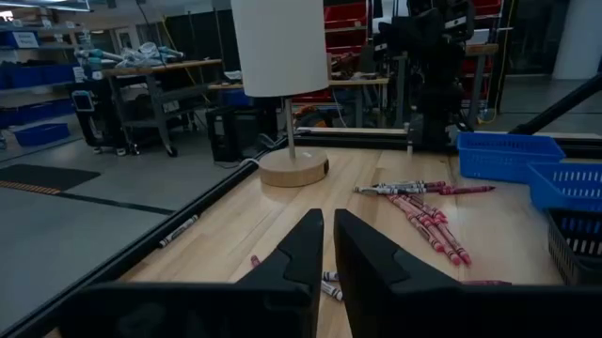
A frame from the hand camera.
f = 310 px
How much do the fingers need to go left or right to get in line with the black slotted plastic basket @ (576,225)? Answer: 290 millimeters to the right, roughly.
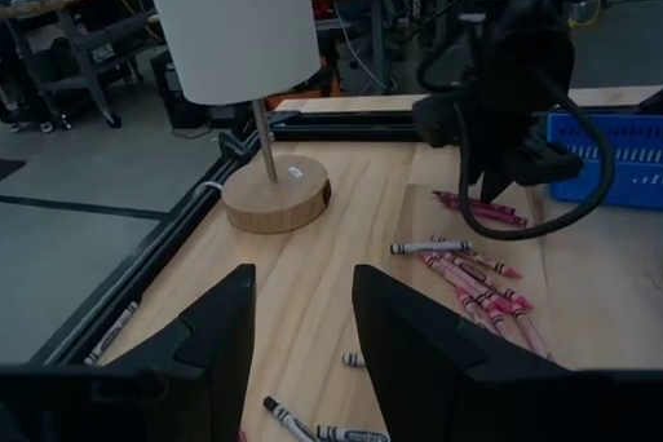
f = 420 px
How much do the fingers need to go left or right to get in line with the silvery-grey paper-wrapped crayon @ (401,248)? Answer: 125 millimeters to the right, roughly.
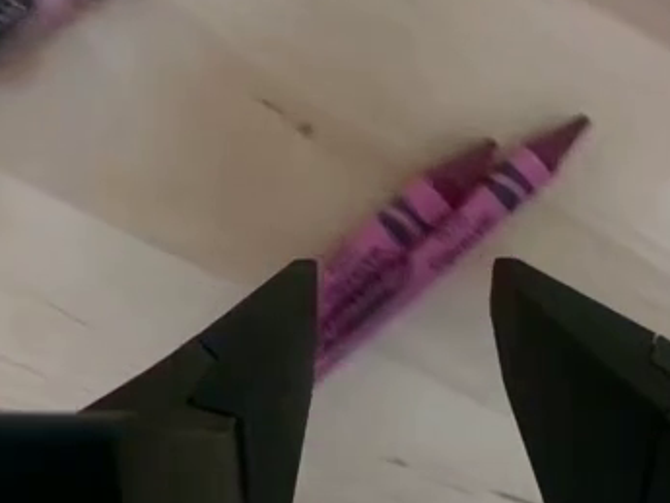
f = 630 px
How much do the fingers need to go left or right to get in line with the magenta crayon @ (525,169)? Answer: 21 millimeters to the right, roughly.
